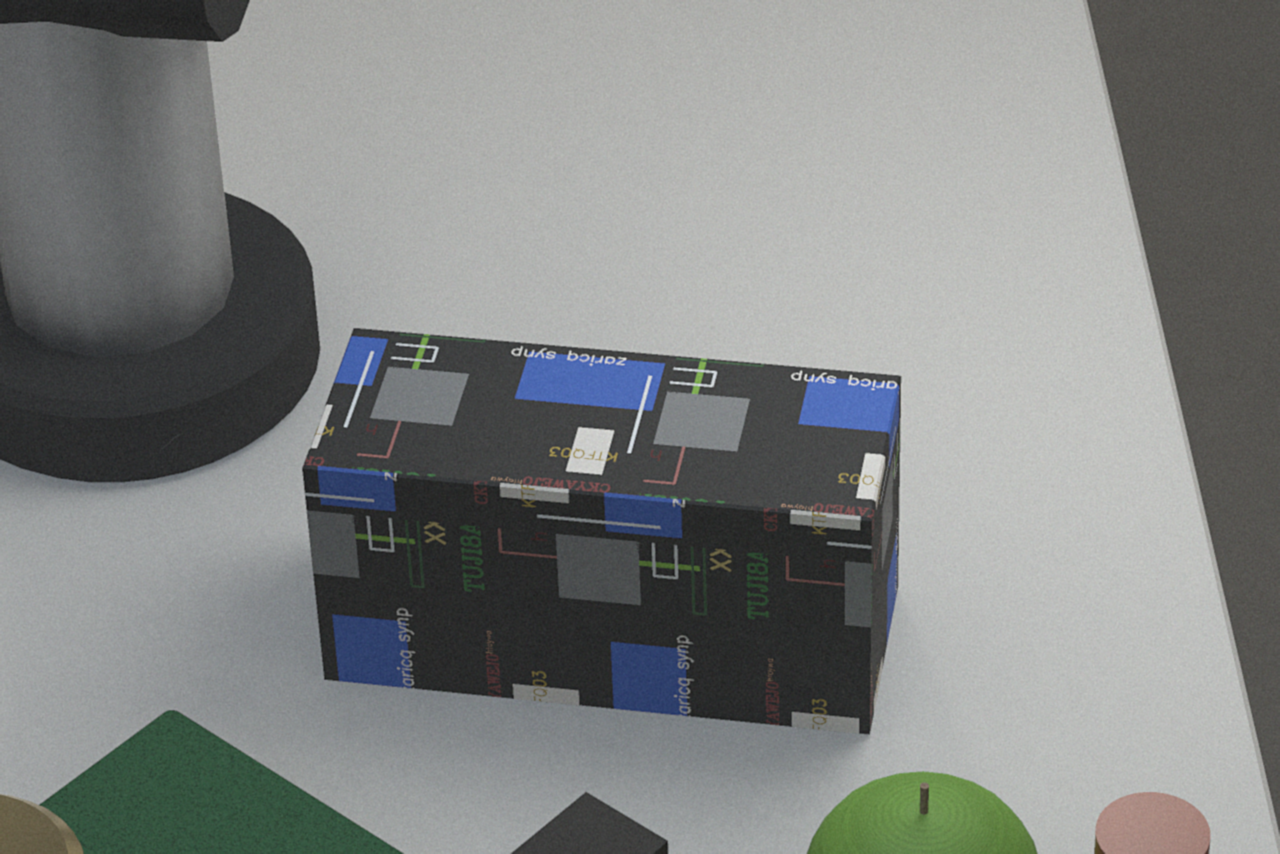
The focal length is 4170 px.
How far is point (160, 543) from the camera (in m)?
1.359
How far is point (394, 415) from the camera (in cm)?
126.7
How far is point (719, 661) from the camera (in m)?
1.270
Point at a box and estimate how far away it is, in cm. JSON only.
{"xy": [607, 528], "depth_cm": 124.4}
